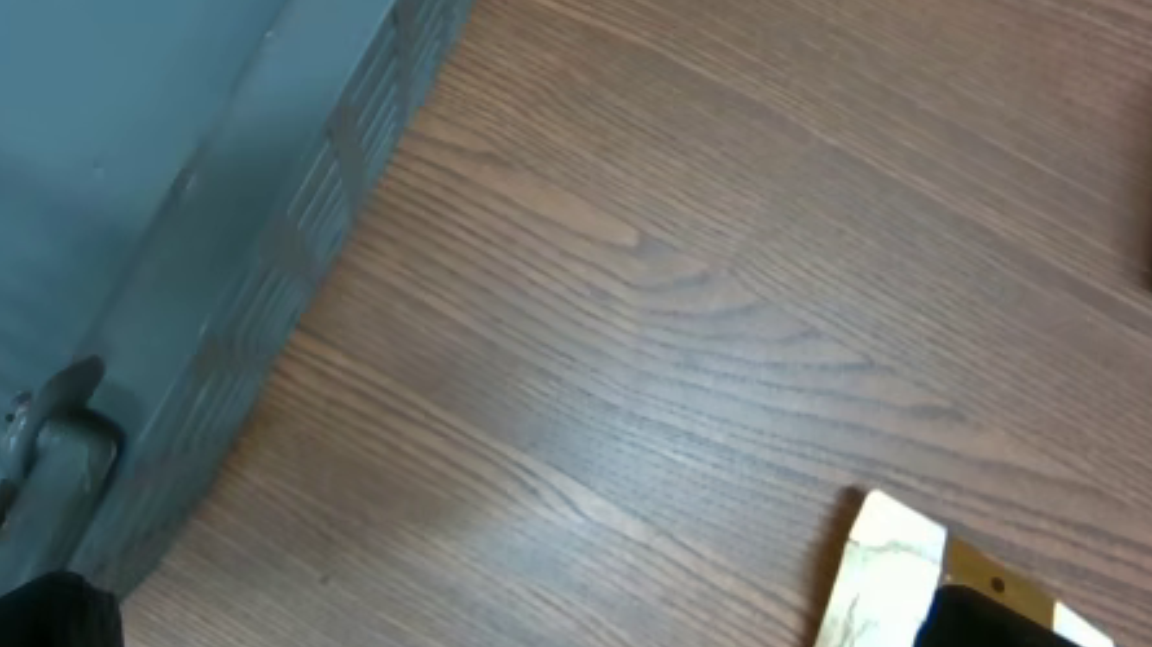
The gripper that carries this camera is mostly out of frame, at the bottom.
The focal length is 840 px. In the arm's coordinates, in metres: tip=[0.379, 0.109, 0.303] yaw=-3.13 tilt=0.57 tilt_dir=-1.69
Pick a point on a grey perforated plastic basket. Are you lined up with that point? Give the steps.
Grey perforated plastic basket: pixel (55, 73)
Where the gripper would land: (455, 464)
Offset right in the picture ≈ -0.190 m
Offset up in the picture ≈ 0.182 m
Picture right, in the arm's axes = (cos(yaw), sin(yaw)) = (cos(-3.13), sin(-3.13)) = (-1.000, -0.012)
Picture up, in the arm's axes = (-sin(yaw), cos(yaw)) = (0.012, -1.000)
Move = offset right × picture right + offset up × picture up = -0.190 × (-1.000, -0.012) + 0.182 × (0.012, -1.000) = (0.192, -0.180) m
Target = tip + move = (0.379, 0.109) + (0.192, -0.180) = (0.571, -0.071) m
Distance to move = √(0.192² + (-0.180)²) = 0.263 m
Lined up (within 0.02 m)? 0.263 ≥ 0.02, so no
